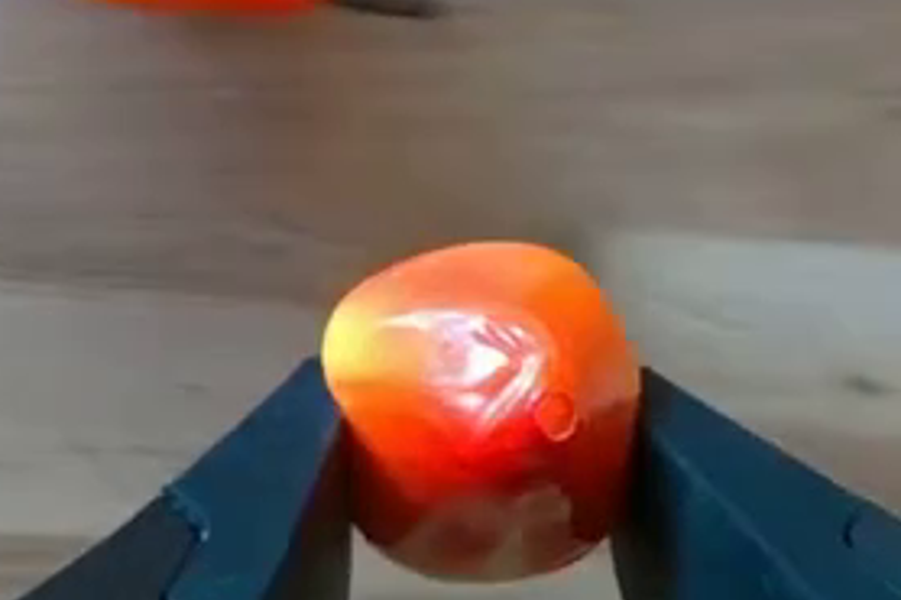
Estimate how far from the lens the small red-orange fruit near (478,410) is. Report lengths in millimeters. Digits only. 78
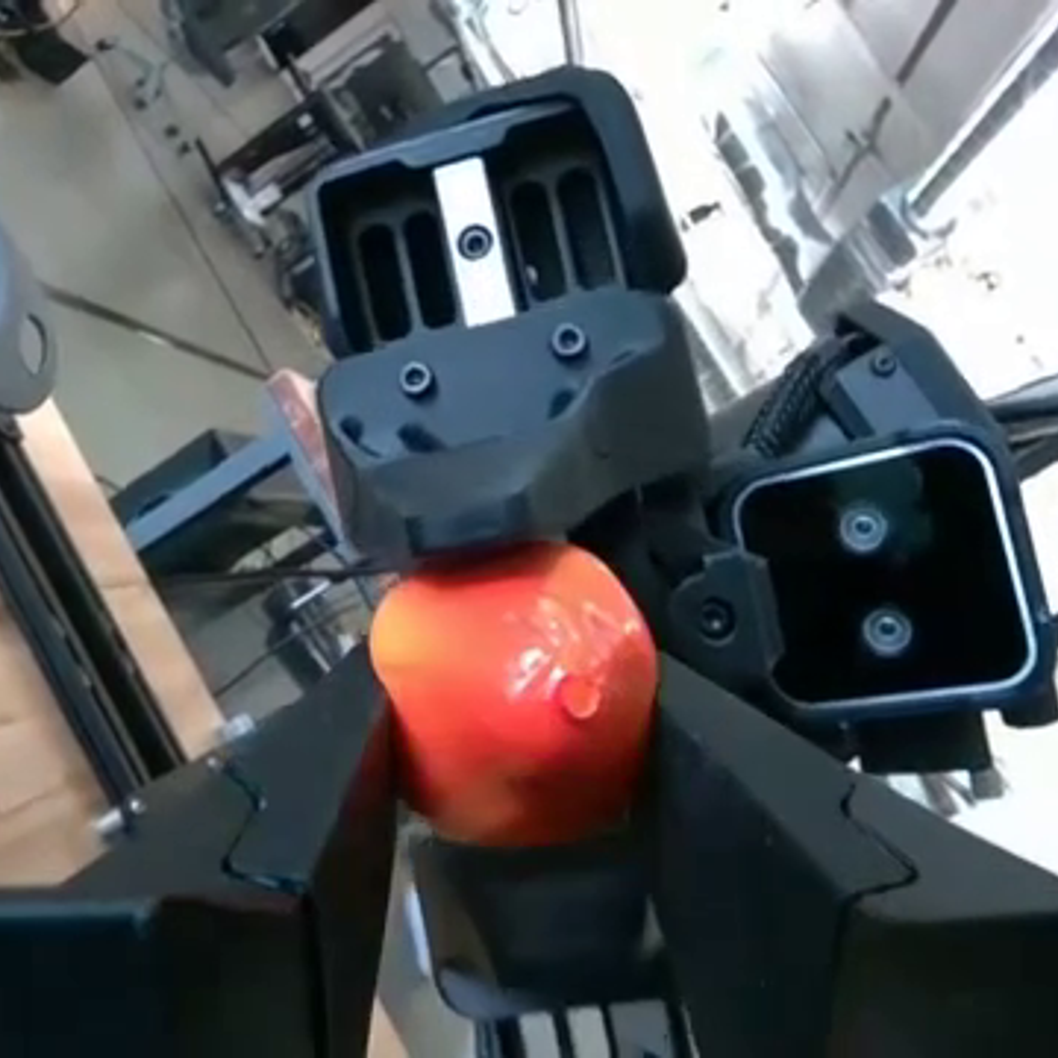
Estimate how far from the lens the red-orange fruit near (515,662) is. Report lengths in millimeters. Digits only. 86
